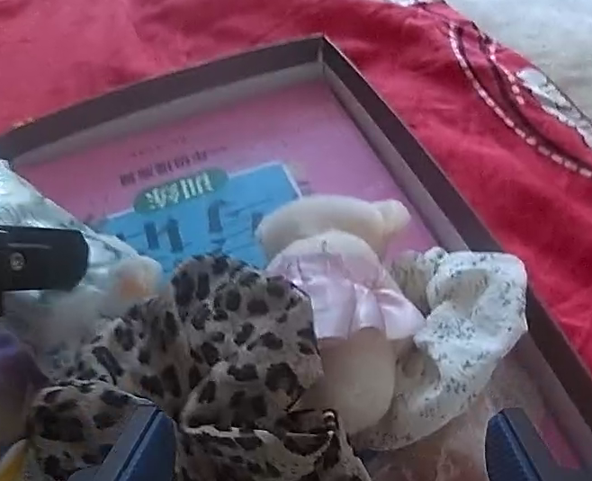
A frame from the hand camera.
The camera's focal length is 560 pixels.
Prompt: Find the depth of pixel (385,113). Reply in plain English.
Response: The depth of pixel (385,113) is 0.280 m.

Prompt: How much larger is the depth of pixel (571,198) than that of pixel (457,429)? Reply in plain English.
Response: The front-to-back separation from pixel (457,429) back to pixel (571,198) is 0.110 m.

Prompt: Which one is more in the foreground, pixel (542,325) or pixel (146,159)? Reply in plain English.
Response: From the camera's viewpoint, the closer of pixel (542,325) and pixel (146,159) is pixel (542,325).

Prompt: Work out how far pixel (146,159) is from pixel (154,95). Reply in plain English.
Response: The segment joining pixel (146,159) and pixel (154,95) has a length of 0.043 m.

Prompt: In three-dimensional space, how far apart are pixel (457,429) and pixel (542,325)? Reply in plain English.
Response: As the crow flies, pixel (457,429) to pixel (542,325) is 0.069 m.

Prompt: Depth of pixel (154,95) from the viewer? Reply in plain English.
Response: As far as I can tell, pixel (154,95) is 0.321 m from the camera.

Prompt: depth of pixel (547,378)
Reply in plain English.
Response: From where the picture was taken, pixel (547,378) is about 0.192 m away.

